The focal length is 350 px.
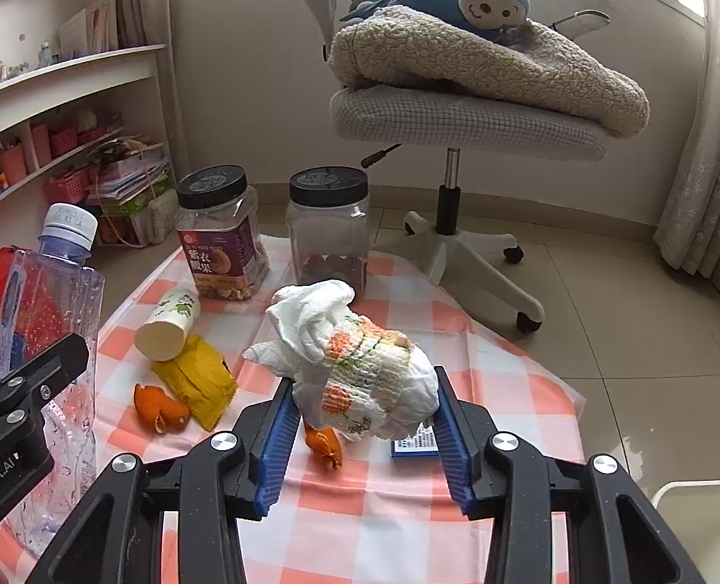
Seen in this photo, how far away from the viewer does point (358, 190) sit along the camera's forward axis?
37.6cm

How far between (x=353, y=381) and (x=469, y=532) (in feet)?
0.756

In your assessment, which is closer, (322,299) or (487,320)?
(322,299)

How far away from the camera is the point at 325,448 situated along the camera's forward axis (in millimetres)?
267

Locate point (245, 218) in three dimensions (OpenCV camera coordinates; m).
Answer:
(-0.144, -0.093, 0.412)

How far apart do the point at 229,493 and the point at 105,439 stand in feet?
1.142

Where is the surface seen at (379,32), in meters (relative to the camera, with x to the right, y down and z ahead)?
(0.024, -0.353, 0.373)

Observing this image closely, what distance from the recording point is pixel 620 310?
80.8 centimetres

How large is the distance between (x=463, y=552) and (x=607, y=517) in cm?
23.2

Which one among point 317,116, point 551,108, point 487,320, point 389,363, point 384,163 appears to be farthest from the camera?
point 384,163

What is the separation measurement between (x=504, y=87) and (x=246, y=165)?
1113mm

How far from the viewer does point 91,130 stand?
0.901 meters

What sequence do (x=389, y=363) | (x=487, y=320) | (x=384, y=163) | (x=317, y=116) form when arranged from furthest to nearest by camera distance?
(x=384, y=163) → (x=317, y=116) → (x=487, y=320) → (x=389, y=363)

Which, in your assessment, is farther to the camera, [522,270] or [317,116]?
[317,116]

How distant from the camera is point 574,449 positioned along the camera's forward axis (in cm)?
27.0

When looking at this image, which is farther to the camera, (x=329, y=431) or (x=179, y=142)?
(x=179, y=142)

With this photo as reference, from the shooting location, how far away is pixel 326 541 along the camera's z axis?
0.731 ft

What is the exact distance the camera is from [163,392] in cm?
32.6

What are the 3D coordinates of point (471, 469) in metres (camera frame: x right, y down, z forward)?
(0.026, 0.041, 0.070)

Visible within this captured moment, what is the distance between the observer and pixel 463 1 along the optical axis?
37.4 cm

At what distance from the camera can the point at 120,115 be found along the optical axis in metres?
1.053

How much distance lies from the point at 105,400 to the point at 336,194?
1.211 ft

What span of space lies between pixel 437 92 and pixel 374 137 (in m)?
0.121
